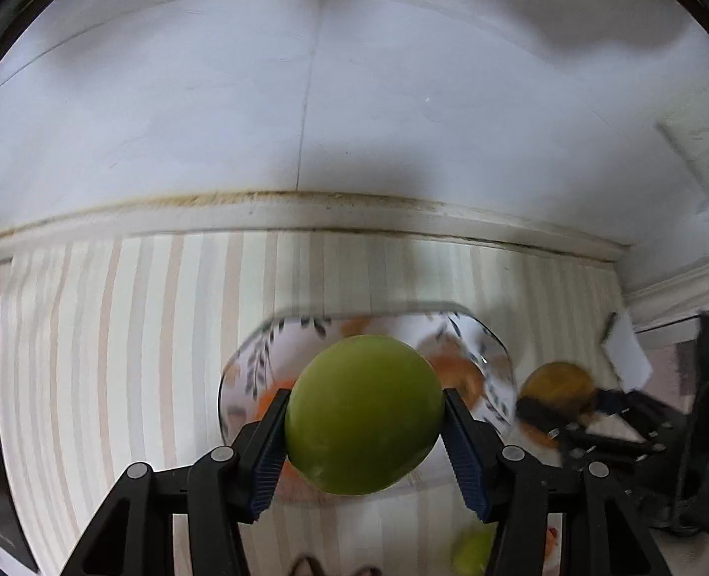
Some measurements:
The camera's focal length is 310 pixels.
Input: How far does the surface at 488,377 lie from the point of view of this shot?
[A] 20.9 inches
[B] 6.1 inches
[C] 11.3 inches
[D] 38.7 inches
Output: C
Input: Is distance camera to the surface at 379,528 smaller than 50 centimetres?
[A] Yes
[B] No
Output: A
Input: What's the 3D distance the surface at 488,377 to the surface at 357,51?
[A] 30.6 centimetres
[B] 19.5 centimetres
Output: A
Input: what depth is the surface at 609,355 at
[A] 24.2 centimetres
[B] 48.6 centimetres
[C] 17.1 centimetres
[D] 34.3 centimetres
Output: D
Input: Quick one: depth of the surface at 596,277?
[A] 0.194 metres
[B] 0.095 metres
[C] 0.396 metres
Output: C
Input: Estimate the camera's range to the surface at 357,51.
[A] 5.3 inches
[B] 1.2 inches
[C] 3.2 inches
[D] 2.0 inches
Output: A
